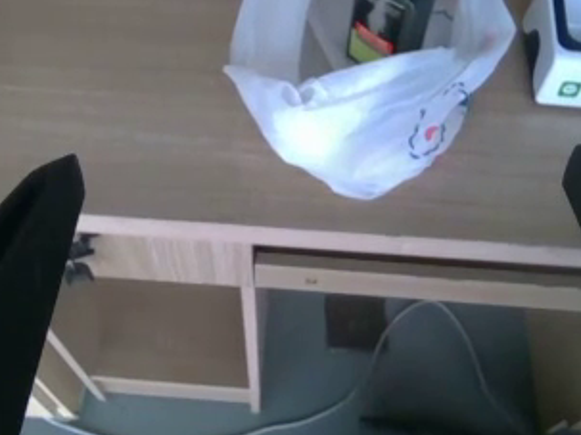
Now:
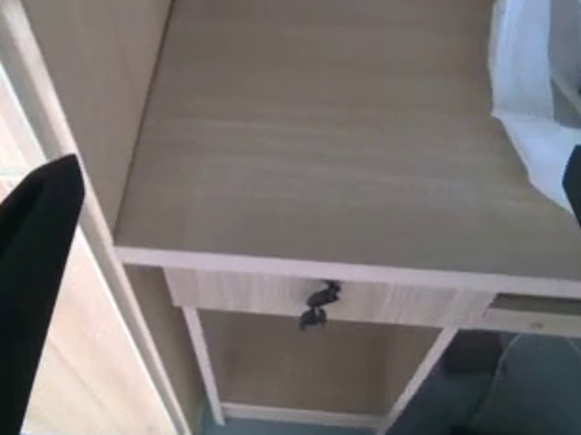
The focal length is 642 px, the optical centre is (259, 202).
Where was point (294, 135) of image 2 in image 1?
[60, 96]
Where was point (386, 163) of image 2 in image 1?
[142, 122]
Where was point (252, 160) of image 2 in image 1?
[14, 119]
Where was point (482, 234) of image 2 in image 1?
[217, 186]
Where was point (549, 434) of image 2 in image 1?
[423, 406]
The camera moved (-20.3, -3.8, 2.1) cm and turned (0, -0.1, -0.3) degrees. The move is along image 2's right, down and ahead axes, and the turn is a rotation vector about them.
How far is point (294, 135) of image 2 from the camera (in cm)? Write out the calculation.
Same point in image 1: (60, 96)
Lens distortion: small
Without the rotation = (60, 96) rotated by (0, 0.1, 0.3) degrees = (62, 95)
Disparity in x = 62 - 294 = -232 px
Pixels from centre = 62 - 259 = -197 px
Depth = (focal length · move right - pixels from centre · move ahead) / disparity = (642 · (-20.3) - (-197) · 2.1) / (-232) = (-13032.6 - (-413.7)) / (-232) = -12618.9 / (-232) = 54.4 cm
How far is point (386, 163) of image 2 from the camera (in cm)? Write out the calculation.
Same point in image 1: (142, 122)
Lens distortion: small
Without the rotation = (142, 122) rotated by (0, 0.1, 0.3) degrees = (144, 121)
Disparity in x = 144 - 386 = -242 px
Pixels from centre = 144 - 259 = -115 px
Depth = (focal length · move right - pixels from centre · move ahead) / disparity = (642 · (-20.3) - (-115) · 2.1) / (-242) = (-13032.6 - (-241.5)) / (-242) = -12791.1 / (-242) = 52.9 cm
